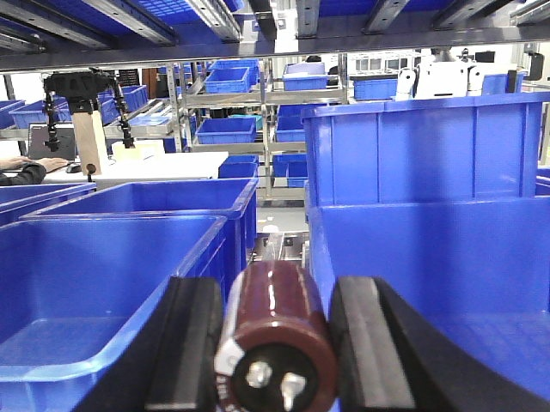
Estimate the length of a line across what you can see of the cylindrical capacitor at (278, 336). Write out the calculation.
Actual span ≈ 2.5 cm
Endpoints: (221, 336), (328, 336)
Span in pixels = 328 - 221 = 107 px
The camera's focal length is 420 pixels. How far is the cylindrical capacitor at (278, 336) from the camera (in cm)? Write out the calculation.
Distance from the camera = focal length · actual span / span in pixels = 420 · 2.5 / 107 = 9.8 cm
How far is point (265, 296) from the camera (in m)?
0.107
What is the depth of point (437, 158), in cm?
59.5
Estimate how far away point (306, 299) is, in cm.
10.9
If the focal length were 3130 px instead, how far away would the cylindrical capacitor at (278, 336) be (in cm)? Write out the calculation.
Distance from the camera = focal length · actual span / span in pixels = 3130 · 2.5 / 107 = 73.1 cm
